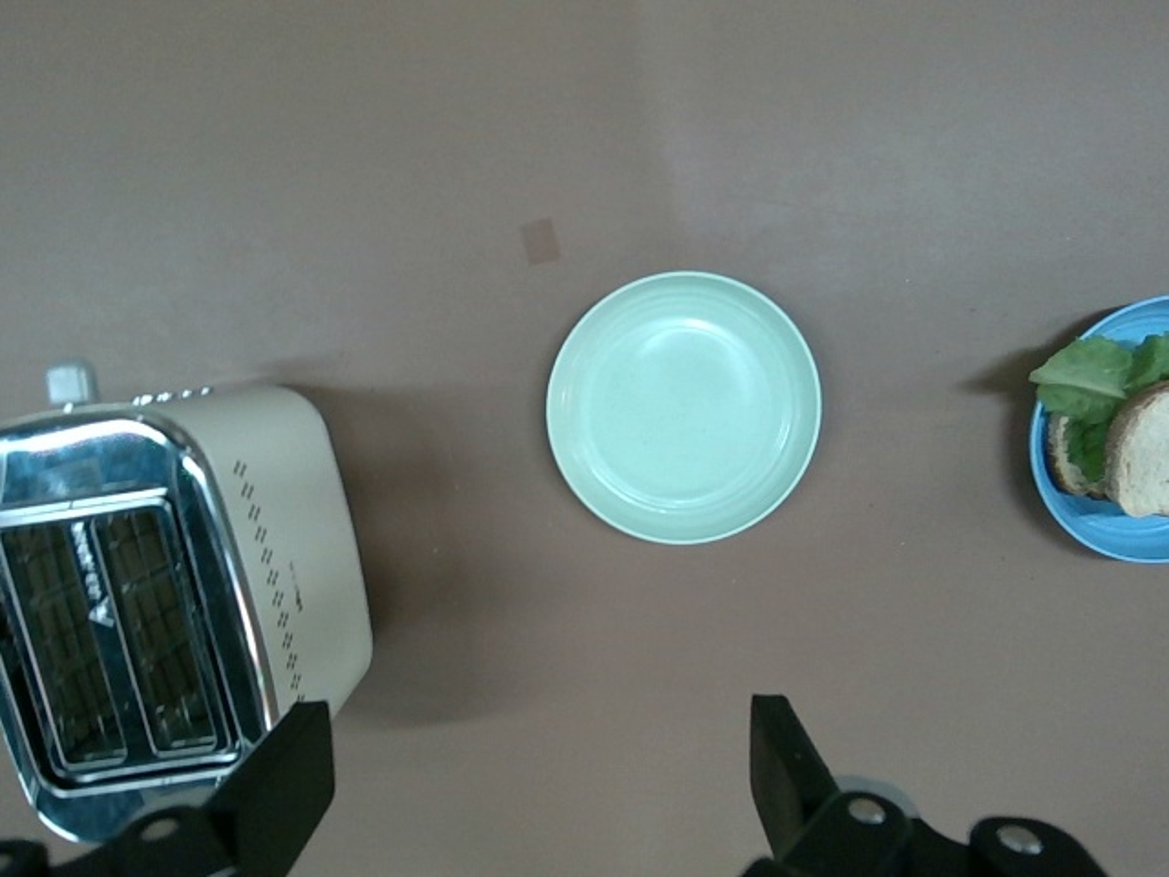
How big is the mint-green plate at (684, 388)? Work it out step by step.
Actual span ≈ 20.1 cm
Edge pixels: (547, 408), (821, 408)
Span in pixels = 821 - 547 = 274 px
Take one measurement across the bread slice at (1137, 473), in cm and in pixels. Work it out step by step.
Actual span ≈ 8.6 cm
Edge pixels: (1137, 397), (1137, 516)
Span in pixels = 516 - 397 = 119 px
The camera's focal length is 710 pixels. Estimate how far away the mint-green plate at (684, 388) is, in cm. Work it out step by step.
Distance from the camera = focal length × actual span / span in pixels = 710 × 20.1 / 274 = 52.1 cm
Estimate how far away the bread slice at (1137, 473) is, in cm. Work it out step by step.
Distance from the camera = focal length × actual span / span in pixels = 710 × 8.6 / 119 = 51.3 cm
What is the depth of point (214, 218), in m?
0.520
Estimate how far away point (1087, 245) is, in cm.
51.5
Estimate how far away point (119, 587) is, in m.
0.384
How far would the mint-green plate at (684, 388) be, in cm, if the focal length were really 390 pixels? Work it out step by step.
Distance from the camera = focal length × actual span / span in pixels = 390 × 20.1 / 274 = 28.6 cm
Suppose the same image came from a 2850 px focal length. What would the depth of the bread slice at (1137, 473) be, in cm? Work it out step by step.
Distance from the camera = focal length × actual span / span in pixels = 2850 × 8.6 / 119 = 206.0 cm
